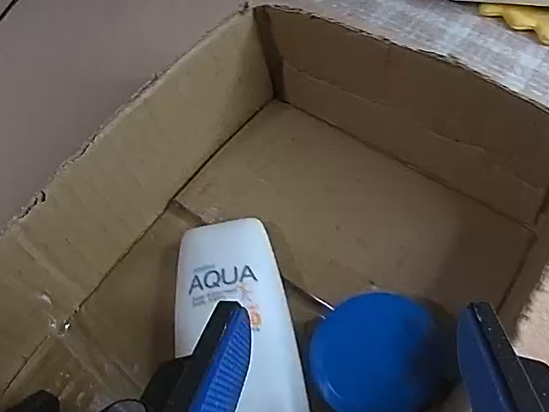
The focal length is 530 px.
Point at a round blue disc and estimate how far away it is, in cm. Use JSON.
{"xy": [380, 365], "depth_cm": 17.7}
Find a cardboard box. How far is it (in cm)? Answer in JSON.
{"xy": [384, 166], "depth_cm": 24.4}
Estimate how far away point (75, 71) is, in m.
0.310
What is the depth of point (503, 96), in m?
0.189
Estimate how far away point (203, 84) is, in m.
0.227
